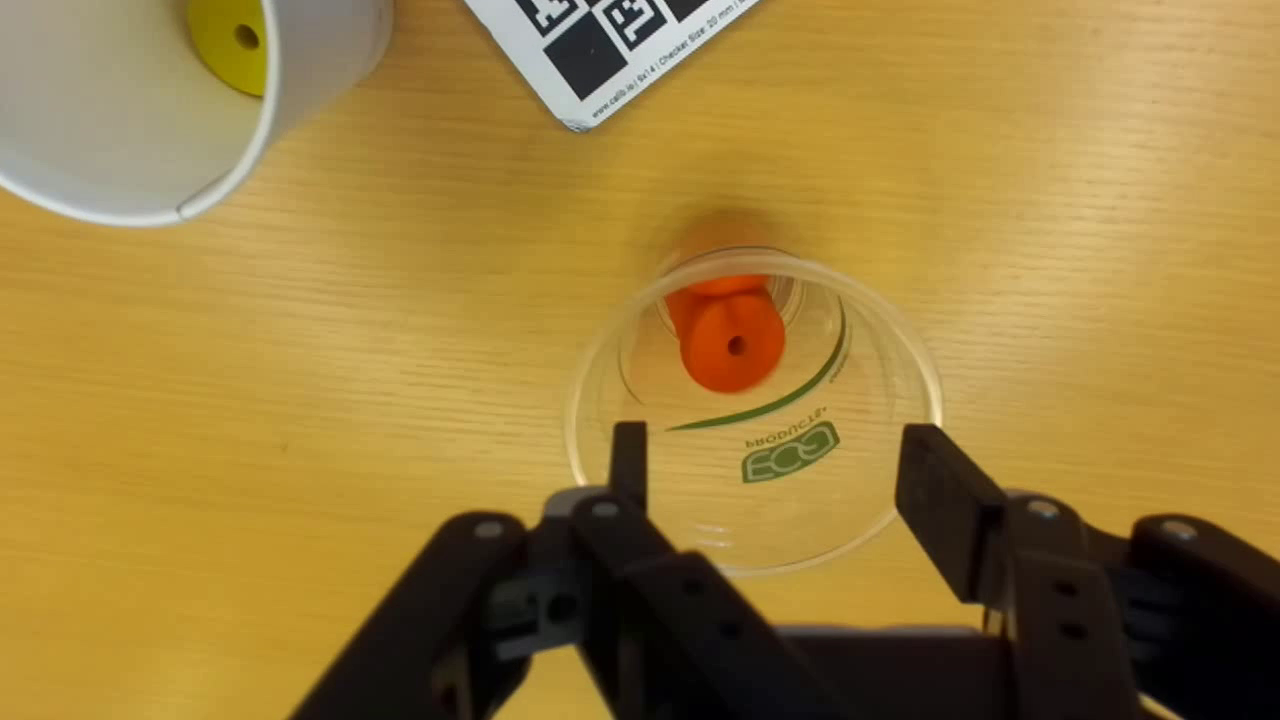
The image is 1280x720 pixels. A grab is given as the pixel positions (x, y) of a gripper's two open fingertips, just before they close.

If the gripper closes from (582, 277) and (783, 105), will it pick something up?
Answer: No

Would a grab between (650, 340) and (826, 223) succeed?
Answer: Yes

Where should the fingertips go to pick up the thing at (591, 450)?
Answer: [[649, 353], [783, 200]]

